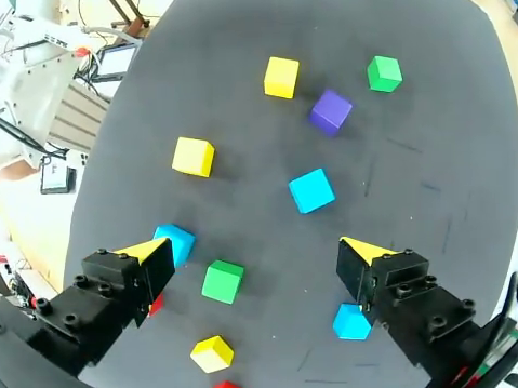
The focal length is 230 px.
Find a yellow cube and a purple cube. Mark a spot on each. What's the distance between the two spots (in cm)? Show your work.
Yellow cube: pixel (281, 71), depth: about 21.2 cm
Purple cube: pixel (329, 114), depth: about 20.1 cm
Gap in the image plane: about 6.1 cm
Depth gap = 21.2 - 20.1 = 1.1 cm
Total distance = sqrt(gap in the image plane^2 + depth gap^2) = sqrt(6.1^2 + 1.1^2) = 6.2 cm
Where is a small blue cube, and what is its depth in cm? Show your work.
Pixel: (313, 192)
Edges: (294, 198), (329, 183)
Apparent size = sqrt((329 - 294)^2 + (198 - 183)^2) = 38 px
Actual size: about 3.2 cm
Depth = focal length * actual size / apparent size = 230 * 3.2 / 38 = 19.4 cm
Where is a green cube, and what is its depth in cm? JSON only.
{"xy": [224, 276], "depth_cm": 17.8}
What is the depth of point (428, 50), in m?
0.24
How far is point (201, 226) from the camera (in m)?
0.22
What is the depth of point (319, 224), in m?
0.21
